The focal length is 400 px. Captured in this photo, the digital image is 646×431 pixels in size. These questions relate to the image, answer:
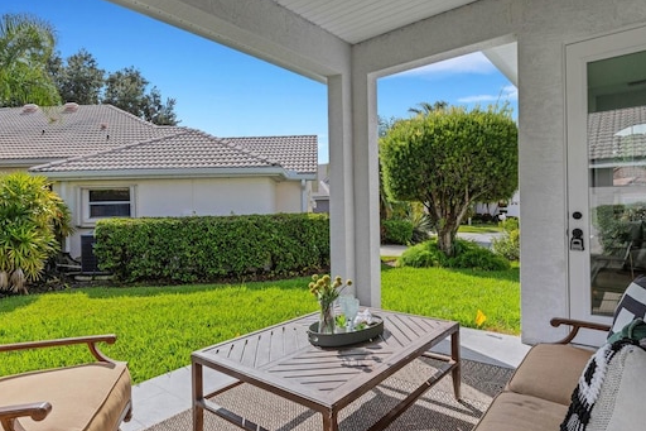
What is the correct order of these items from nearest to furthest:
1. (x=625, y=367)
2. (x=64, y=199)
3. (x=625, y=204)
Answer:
(x=625, y=367), (x=625, y=204), (x=64, y=199)

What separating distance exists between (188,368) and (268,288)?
10.7ft

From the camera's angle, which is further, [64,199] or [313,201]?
[313,201]

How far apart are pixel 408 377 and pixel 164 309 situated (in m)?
3.60

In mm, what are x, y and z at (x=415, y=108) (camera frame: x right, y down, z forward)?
(4569, -5325, 20070)

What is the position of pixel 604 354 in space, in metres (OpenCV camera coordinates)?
(0.80, 0.39, 1.17)

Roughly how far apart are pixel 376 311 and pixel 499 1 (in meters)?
3.06

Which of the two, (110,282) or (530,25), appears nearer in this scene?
(530,25)

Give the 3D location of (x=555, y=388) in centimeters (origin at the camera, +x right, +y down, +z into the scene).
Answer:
(110, 82, 195)

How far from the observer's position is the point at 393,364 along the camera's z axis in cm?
214

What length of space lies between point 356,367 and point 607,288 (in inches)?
101

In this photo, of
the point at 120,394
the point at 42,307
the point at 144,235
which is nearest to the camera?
the point at 120,394

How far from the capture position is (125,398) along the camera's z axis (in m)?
2.03

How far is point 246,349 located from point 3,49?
8275 millimetres

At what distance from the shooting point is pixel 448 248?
8.72 meters

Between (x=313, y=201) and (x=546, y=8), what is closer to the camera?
(x=546, y=8)

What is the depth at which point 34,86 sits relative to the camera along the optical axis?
311 inches

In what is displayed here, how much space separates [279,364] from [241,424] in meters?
0.34

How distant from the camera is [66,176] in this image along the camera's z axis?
8.36 metres

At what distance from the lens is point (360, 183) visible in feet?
15.8

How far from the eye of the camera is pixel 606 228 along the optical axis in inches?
134

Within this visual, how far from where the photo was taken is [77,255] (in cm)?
845

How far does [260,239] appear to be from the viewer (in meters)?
7.68
